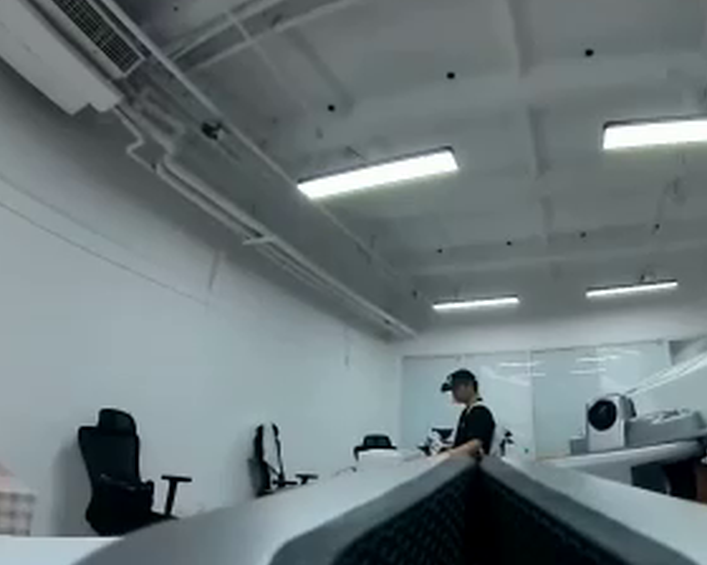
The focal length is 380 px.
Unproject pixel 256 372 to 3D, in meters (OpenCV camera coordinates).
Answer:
(-1.012, 0.907, 4.008)

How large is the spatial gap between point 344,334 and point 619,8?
15.780ft

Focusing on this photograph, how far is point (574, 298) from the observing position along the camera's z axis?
16.893ft

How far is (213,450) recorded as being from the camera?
3.425 m

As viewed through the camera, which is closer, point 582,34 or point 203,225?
point 582,34

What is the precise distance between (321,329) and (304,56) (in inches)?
127.67

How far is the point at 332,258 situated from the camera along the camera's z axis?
4.907 meters

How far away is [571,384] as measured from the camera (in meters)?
4.851

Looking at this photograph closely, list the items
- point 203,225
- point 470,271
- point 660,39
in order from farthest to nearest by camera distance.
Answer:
point 470,271 → point 203,225 → point 660,39

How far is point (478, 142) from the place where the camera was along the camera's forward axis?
10.556 ft

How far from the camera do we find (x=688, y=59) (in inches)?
71.07

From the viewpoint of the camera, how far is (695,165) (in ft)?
8.819

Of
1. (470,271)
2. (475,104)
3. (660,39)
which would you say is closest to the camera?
(660,39)

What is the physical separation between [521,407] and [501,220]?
2.862 meters

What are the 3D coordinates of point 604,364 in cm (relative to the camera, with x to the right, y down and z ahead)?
(359.6, 126.0, 468.3)

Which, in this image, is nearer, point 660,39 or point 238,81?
point 660,39

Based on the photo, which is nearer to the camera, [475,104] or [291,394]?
[475,104]

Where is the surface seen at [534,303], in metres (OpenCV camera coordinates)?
(2.767, 0.349, 5.447)

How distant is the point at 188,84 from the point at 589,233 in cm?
471.5

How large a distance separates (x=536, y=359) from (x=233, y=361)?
162.82 inches

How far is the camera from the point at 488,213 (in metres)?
4.320

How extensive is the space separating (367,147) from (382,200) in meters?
0.913

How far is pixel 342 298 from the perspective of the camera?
5301 millimetres
